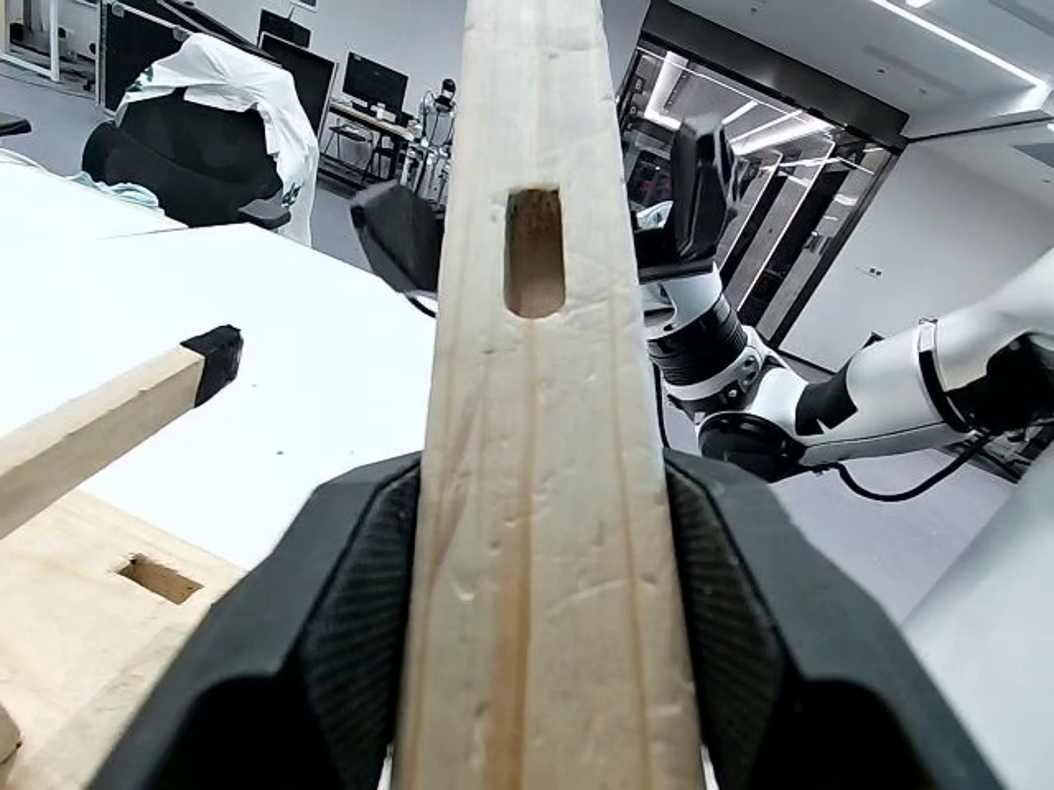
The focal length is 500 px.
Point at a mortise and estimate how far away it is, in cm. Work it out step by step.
Position in the image: (144, 571)
Opposite edges: (127, 563), (190, 595)
Span in the image = √((190 - 127)² + (595 - 563)²) = 71 px
Real span ≈ 3.4 cm
Depth = focal length × real span / span in the image = 500 × 3.4 / 71 = 23.9 cm
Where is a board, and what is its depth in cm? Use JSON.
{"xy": [547, 682], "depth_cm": 6.7}
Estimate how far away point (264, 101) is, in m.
1.51
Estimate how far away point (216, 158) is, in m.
1.49
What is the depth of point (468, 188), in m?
0.10
